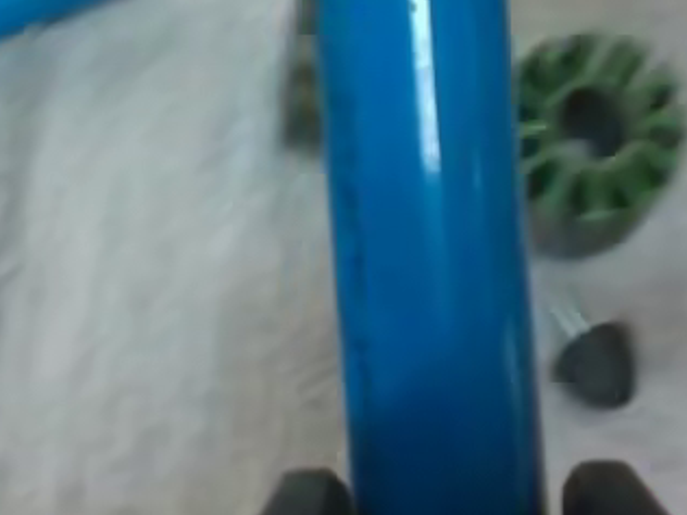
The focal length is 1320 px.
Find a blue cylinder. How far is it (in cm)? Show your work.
Location: (411, 20)
Endpoints: (340, 313), (526, 299)
Size in pixels = sqrt((526 - 340)^2 + (313 - 299)^2) = 187 px
Physical size: about 1.5 cm
Distance = focal length * physical size / size in pixels = 1320 * 1.5 / 187 = 10.6 cm
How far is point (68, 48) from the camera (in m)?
0.32
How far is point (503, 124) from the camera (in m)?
0.10
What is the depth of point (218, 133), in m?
0.31
